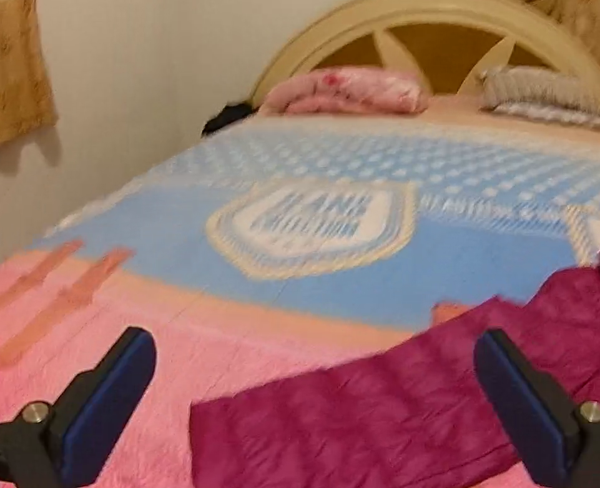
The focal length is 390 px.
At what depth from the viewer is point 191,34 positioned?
70.13 inches

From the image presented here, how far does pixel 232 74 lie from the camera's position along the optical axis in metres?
1.824

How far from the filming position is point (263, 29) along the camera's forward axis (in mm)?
1675

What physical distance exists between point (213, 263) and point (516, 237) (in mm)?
434

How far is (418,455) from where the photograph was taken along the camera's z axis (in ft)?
0.768

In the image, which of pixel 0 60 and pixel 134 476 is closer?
pixel 134 476

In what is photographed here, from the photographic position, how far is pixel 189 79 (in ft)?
6.236

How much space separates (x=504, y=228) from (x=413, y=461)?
1.362ft

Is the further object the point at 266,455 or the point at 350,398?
the point at 350,398

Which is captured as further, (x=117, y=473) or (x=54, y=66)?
(x=54, y=66)

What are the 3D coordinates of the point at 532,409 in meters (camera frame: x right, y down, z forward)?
(0.050, 0.037, 0.066)

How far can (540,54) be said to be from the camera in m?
1.284

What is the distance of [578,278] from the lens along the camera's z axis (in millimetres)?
359

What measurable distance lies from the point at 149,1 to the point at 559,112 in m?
1.985

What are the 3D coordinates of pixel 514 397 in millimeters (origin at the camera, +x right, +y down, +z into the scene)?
(50, 37, 74)

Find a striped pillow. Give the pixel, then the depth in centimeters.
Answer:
(541, 94), 116.9 centimeters

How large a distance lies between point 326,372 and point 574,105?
1.471 meters

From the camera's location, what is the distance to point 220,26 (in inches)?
67.80

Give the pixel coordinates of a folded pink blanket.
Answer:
(348,91)

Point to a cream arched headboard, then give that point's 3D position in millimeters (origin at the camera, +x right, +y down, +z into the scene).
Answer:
[435,13], at (590, -1000, 1367)
